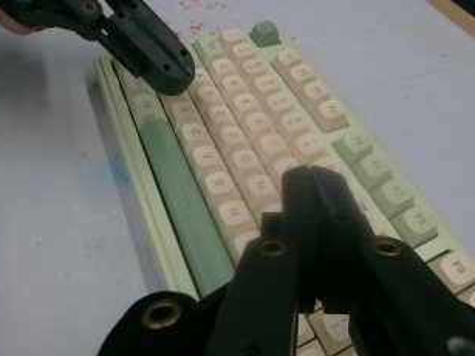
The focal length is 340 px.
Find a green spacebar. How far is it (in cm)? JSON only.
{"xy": [200, 240], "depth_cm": 15.4}
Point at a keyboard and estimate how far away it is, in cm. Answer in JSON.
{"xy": [259, 119], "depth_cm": 20.3}
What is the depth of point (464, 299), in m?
0.149
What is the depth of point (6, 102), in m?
0.215
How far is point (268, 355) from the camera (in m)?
0.048
